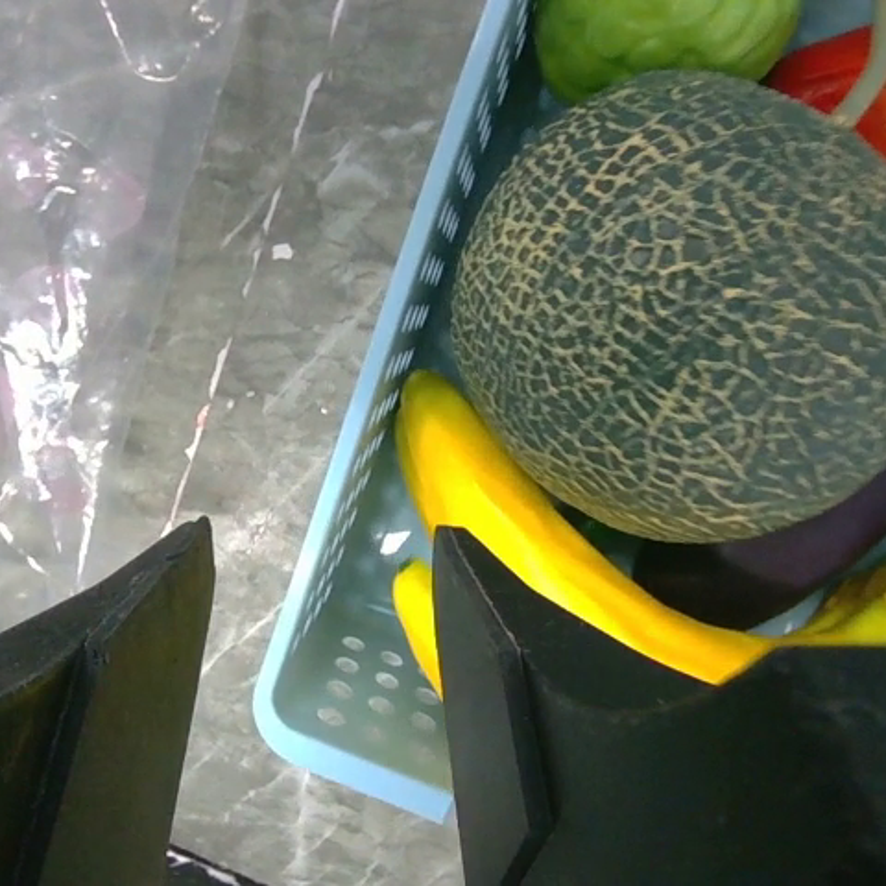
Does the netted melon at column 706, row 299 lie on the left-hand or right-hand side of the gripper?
Right.
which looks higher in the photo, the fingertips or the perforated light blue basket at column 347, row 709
The fingertips.
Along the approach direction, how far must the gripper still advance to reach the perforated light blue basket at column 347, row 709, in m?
0.016 m.
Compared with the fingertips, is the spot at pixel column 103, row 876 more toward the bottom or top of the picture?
Bottom.
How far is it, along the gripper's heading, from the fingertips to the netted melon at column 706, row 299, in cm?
4.6 cm.
